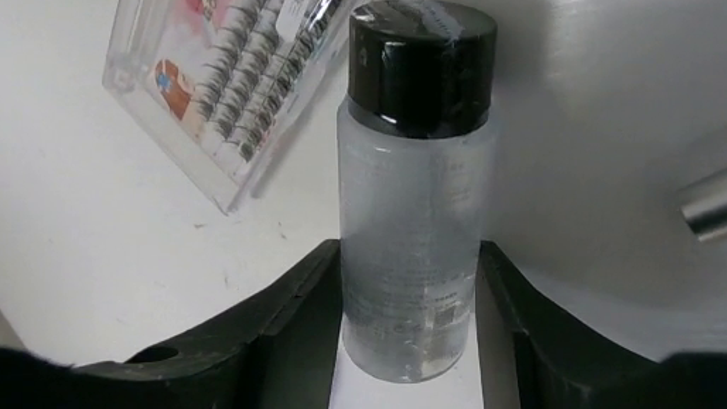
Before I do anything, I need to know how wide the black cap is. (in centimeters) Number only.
2.8
